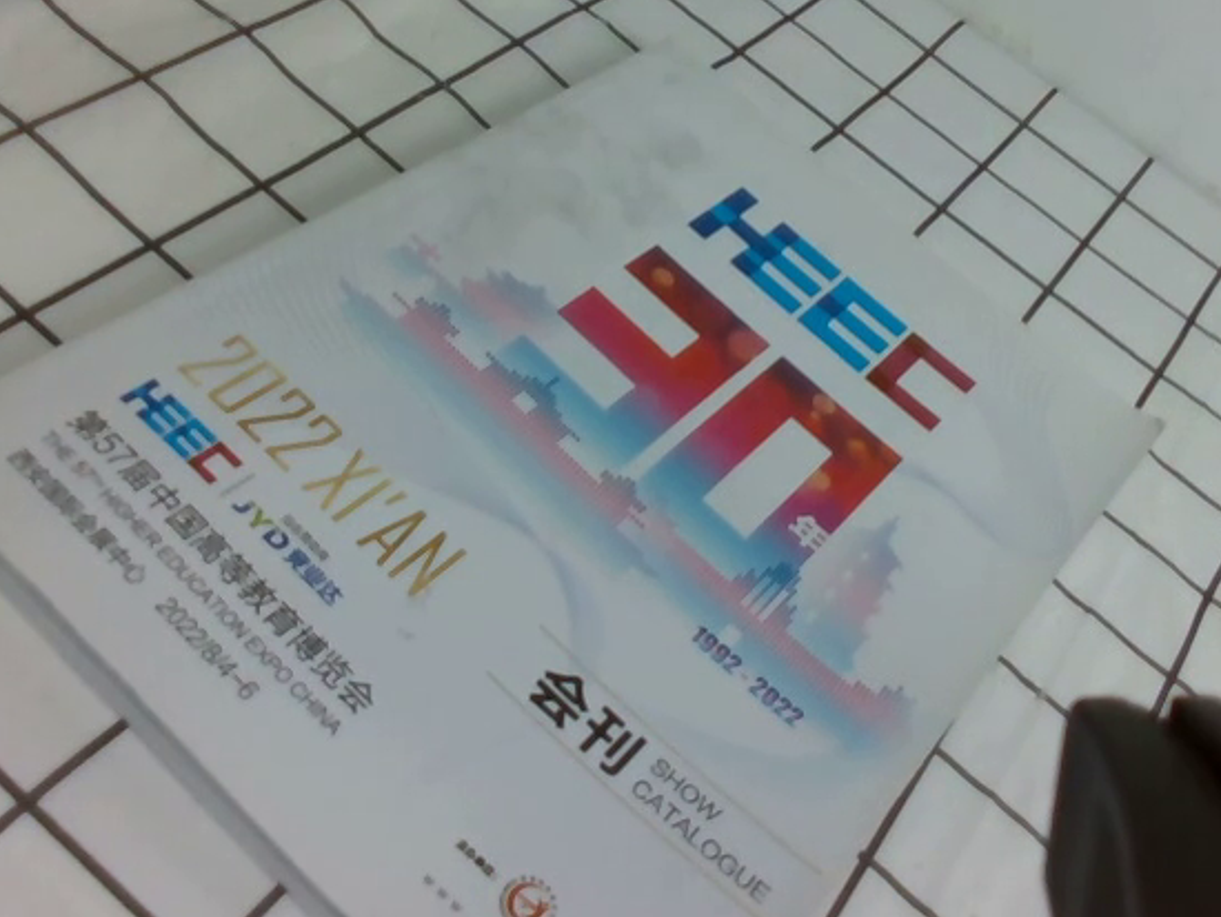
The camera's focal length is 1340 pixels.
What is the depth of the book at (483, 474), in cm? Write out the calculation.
True size ≈ 21.8 cm
Opposite edges: (220, 269), (896, 796)
Apparent size = √((896 - 220)² + (796 - 269)²) = 857 px
Depth = focal length × true size / apparent size = 1340 × 21.8 / 857 = 34.1 cm
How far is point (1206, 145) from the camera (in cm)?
53.9
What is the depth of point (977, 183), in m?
0.503
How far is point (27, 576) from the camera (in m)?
0.288
